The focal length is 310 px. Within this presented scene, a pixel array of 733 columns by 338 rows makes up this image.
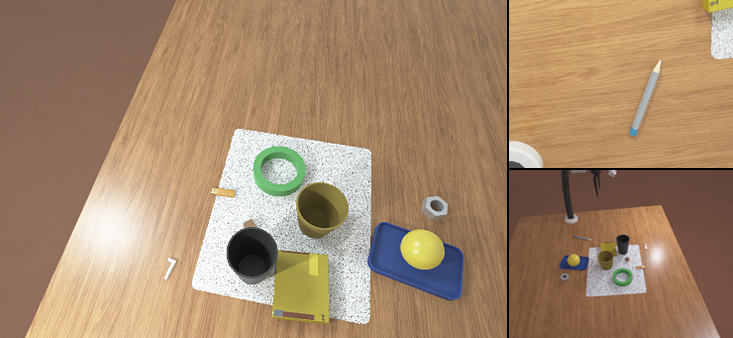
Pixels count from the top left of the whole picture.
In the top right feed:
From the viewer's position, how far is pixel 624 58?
418 millimetres

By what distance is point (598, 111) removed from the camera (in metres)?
0.450

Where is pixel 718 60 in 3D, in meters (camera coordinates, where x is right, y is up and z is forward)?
(0.128, 0.031, 0.428)

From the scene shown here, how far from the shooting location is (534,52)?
40.6 cm

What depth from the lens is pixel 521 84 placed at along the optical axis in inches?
16.71

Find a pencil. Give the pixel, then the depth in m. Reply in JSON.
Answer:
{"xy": [645, 100], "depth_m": 0.435}

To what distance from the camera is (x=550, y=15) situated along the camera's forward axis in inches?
15.27

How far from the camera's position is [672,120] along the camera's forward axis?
46.3 cm

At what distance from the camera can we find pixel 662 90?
442 millimetres

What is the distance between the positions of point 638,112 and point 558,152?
14.2cm

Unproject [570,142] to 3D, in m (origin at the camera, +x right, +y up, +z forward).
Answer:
(-0.078, -0.091, 0.470)

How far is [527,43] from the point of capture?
1.314 ft
